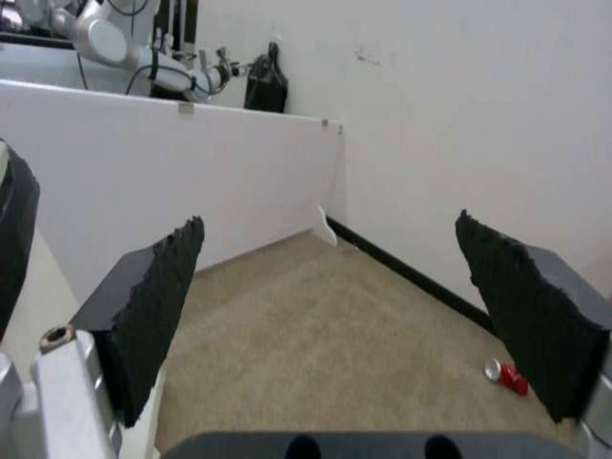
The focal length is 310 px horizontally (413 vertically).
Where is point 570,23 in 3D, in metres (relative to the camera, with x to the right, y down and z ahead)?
(0.850, -0.494, 1.004)

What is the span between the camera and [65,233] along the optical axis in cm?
66.7

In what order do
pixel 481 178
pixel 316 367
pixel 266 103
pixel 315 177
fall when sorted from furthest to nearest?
pixel 266 103 → pixel 315 177 → pixel 481 178 → pixel 316 367

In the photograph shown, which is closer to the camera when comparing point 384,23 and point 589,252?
point 589,252

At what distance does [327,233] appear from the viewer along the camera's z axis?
1.493 m

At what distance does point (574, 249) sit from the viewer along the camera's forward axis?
3.463 ft

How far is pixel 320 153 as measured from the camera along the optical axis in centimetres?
140.2

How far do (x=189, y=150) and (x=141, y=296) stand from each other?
845mm

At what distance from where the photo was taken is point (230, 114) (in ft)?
3.081

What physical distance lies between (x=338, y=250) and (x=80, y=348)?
1.406 metres

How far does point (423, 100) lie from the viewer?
1294mm

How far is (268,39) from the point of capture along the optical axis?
5.702 ft

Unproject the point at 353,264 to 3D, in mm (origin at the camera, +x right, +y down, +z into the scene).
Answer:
(207, 121, 1395)

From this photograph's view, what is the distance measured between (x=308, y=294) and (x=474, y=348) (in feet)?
2.046

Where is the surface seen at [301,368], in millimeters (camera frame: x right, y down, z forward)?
(-15, 285, 837)

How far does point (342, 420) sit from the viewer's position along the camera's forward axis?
745 millimetres

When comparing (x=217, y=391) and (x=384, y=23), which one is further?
(x=384, y=23)

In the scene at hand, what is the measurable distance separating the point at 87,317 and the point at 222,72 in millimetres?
1313

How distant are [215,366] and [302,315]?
328 millimetres

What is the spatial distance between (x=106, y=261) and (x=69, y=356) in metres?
0.819

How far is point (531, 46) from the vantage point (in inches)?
41.97

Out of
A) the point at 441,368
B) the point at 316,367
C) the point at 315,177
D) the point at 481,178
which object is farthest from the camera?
the point at 315,177
